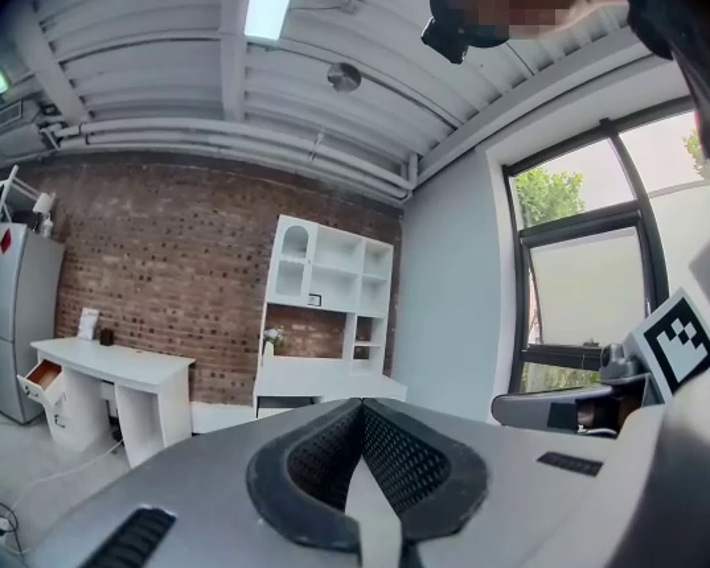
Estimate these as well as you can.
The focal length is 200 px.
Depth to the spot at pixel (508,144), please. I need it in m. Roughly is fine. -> 1.13 meters.
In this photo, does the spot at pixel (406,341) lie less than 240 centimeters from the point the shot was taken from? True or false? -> True.
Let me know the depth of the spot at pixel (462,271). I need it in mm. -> 1382 millimeters.
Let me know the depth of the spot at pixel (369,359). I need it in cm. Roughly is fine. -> 175 centimeters.
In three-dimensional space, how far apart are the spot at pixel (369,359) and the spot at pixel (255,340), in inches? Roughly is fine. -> 40 inches.
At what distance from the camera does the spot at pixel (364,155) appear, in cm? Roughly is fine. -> 187 centimeters.
